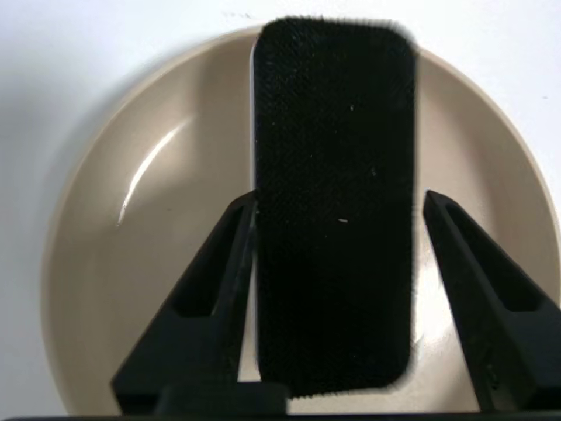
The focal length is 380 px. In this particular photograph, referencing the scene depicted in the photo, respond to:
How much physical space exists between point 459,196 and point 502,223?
0.02 metres

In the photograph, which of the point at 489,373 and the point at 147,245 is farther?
the point at 147,245

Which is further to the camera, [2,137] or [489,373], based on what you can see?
[2,137]

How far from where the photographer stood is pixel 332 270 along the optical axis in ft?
0.36

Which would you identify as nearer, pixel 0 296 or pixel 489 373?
pixel 489 373

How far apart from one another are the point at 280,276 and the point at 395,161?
4.8 cm

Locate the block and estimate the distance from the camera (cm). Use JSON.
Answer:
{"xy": [335, 147], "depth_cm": 11.0}

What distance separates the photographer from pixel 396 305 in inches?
4.43

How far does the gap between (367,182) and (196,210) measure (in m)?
0.10

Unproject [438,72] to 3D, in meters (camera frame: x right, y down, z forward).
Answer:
(0.075, -0.065, 0.171)

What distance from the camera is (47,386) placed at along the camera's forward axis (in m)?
0.18

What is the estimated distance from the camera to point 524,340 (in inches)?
2.55

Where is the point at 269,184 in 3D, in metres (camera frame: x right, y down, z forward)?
(-0.003, -0.008, 0.110)

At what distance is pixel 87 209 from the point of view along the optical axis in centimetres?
16.3

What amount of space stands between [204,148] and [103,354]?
10.1 centimetres

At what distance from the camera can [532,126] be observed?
196mm

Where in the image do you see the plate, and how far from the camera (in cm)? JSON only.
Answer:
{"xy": [131, 234], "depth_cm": 17.6}

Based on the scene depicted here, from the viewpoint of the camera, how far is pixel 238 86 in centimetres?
18.0

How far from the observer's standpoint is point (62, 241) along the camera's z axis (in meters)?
0.16
